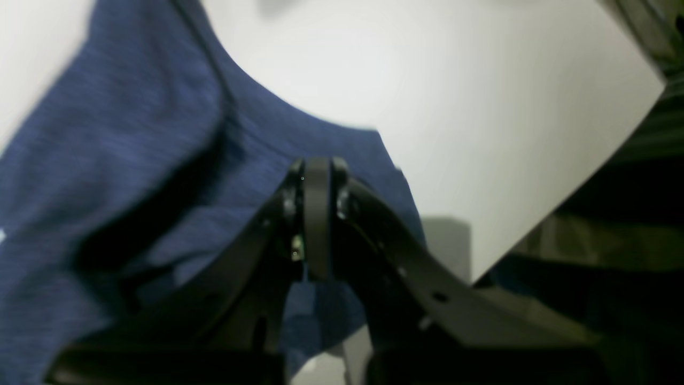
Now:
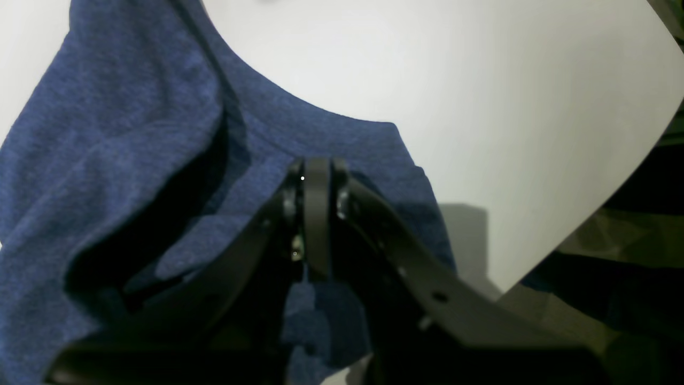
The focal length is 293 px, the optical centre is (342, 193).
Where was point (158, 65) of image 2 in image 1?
[166, 71]
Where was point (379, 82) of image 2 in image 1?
[365, 94]
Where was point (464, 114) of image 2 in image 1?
[440, 124]
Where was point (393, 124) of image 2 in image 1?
[376, 131]
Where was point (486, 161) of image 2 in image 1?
[459, 167]
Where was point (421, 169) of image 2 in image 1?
[400, 171]
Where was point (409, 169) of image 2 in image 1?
[389, 172]
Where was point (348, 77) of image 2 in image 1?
[337, 89]
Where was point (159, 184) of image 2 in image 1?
[163, 174]
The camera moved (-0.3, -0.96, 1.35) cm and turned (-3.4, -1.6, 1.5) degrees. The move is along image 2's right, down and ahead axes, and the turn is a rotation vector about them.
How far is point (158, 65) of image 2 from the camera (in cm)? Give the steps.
Match in image 1: (166, 71)
Lens distortion: small
With the camera's turn undone = (166, 71) rotated by (3.4, 1.6, -1.5) degrees = (169, 57)
Disparity in x = 169 - 158 = 11 px
Pixels from centre = 169 - 342 = -173 px
Depth = (focal length · move right - pixels from centre · move ahead) / disparity = (293 · (-0.3) - (-173) · 1.35) / 11 = (-87.9 - (-233.55)) / 11 = 145.65 / 11 = 13.2 cm
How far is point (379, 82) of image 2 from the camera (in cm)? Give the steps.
Match in image 1: (365, 94)
Lens distortion: small
With the camera's turn undone = (365, 94) rotated by (3.4, 1.6, -1.5) degrees = (371, 73)
Disparity in y = 73 - 82 = -9 px, too small to triangulate
Estimated depth ≈ 14.8 cm
